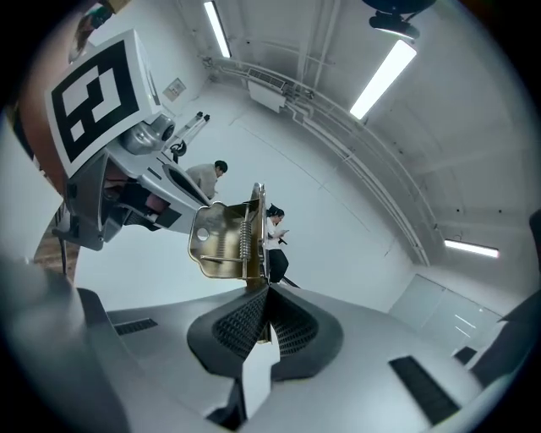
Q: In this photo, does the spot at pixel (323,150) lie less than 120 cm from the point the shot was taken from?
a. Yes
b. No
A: b. No
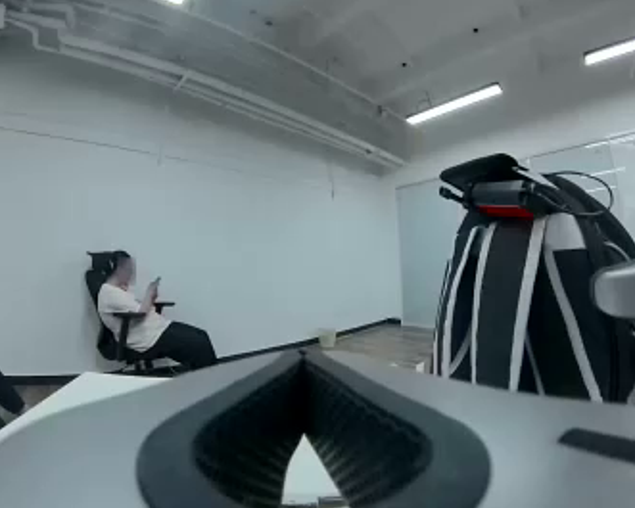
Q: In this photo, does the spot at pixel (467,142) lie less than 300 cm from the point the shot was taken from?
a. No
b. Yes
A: a. No
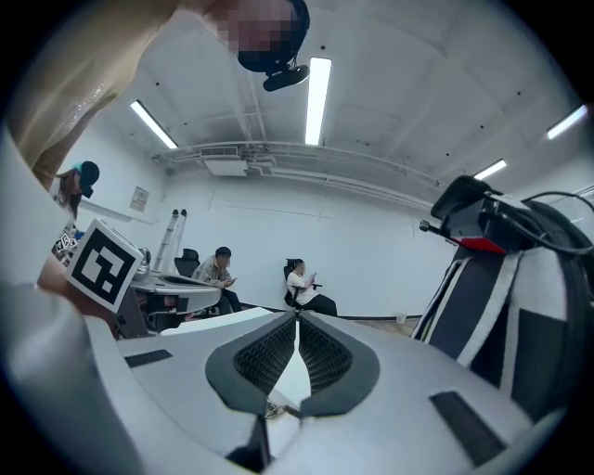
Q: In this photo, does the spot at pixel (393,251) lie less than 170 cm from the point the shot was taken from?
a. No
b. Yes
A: a. No
